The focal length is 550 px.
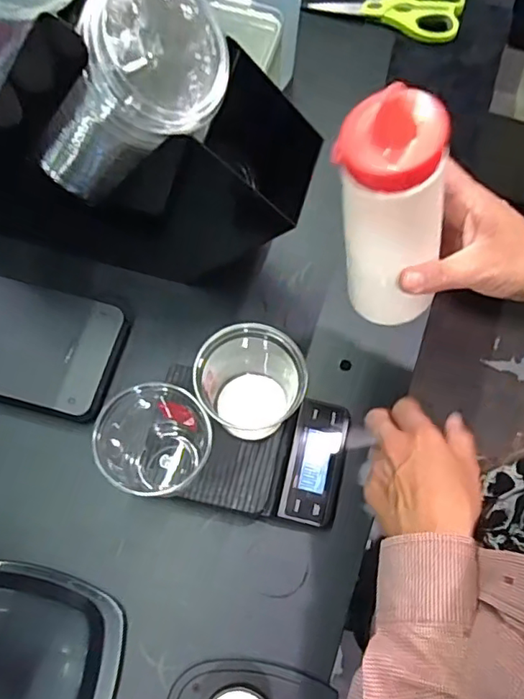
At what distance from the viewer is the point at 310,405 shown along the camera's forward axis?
56.3 cm

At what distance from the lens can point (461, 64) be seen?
0.796 meters

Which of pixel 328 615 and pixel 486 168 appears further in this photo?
pixel 486 168

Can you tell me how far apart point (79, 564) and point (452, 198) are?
464 millimetres

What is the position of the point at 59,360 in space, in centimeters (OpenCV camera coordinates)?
(-20.8, 1.9, 57.6)

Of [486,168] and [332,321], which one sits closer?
[332,321]

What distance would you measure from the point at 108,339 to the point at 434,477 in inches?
14.30

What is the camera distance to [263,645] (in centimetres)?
47.6

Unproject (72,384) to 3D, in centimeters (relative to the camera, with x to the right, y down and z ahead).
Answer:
(-19.3, 4.3, 56.6)

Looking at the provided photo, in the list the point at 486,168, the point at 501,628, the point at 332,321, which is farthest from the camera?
the point at 486,168

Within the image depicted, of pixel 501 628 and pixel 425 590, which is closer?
pixel 501 628

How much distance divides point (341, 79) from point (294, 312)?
0.448 metres

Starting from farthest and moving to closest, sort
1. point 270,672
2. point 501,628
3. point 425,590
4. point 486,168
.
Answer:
point 486,168, point 270,672, point 425,590, point 501,628

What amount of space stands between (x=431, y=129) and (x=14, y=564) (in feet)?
1.672

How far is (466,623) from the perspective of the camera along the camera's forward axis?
0.323 m

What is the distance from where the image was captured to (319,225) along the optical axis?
0.648 meters

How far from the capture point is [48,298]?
604 millimetres

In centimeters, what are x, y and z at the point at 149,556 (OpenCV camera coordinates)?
(-11.4, 21.2, 52.4)

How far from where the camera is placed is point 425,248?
411mm

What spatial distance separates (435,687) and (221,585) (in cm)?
25.2

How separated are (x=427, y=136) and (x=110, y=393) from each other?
39.9 centimetres

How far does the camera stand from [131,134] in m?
0.464

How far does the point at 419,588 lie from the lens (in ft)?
1.141
